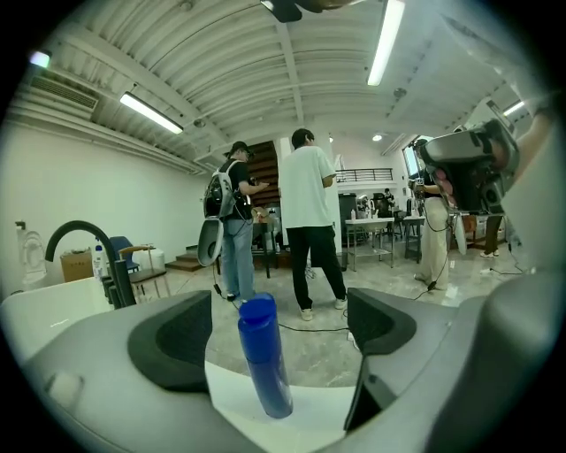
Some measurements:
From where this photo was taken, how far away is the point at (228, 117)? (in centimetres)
It's roughly 200.4 centimetres from the lens.
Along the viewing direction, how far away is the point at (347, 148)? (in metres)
6.687 metres from the camera.
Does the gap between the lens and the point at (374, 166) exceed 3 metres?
yes
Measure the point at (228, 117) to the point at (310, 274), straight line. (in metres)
It's about 3.132 metres.
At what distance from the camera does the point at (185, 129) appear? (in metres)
Around 1.994 metres.
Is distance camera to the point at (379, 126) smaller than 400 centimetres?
yes
